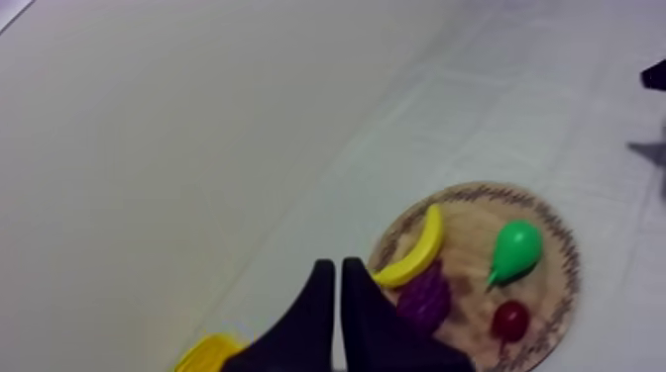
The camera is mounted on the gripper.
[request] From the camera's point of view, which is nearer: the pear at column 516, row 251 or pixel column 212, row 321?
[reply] Closer: the pear at column 516, row 251
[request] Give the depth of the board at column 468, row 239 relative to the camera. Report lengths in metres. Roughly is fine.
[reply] Somewhere near 0.57 m.
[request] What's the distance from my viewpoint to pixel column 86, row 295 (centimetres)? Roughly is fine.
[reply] Depth: 56 cm.
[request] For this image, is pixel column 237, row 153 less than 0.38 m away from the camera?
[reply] No.
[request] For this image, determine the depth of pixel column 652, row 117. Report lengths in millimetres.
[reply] 517 mm or so.
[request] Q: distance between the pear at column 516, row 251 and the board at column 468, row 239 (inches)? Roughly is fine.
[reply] Looks like 4 in.
